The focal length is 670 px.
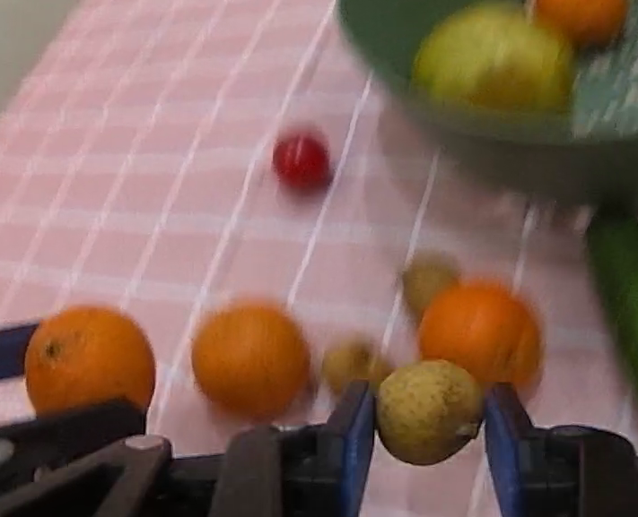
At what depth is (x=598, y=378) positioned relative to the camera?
0.219 m

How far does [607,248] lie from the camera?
0.214 meters

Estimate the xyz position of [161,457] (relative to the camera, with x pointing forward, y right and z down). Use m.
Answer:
(0.093, -0.024, 0.029)

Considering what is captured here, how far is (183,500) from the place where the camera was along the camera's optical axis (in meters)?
0.090

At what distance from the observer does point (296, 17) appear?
39.9 cm

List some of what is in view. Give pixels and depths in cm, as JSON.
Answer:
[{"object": "red fruit", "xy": [301, 159], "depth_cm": 30.2}, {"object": "yellow-green fruit", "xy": [496, 58], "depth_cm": 24.0}, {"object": "small brown fruit", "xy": [426, 409], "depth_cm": 13.2}]

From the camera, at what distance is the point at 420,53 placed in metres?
0.268

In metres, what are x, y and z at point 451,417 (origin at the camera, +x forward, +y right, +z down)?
(0.132, 0.026, 0.033)

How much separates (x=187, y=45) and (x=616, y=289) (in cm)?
32.9

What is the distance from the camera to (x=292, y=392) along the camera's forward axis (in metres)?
0.244

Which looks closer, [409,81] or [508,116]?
[508,116]

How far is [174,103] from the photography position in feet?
1.298

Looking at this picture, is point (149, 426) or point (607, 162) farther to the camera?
point (149, 426)

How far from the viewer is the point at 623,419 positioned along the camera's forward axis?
20.8 centimetres

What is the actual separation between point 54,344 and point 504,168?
0.155 metres

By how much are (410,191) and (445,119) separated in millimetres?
86

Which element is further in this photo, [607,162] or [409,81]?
[409,81]

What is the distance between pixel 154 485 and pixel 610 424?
0.574ft
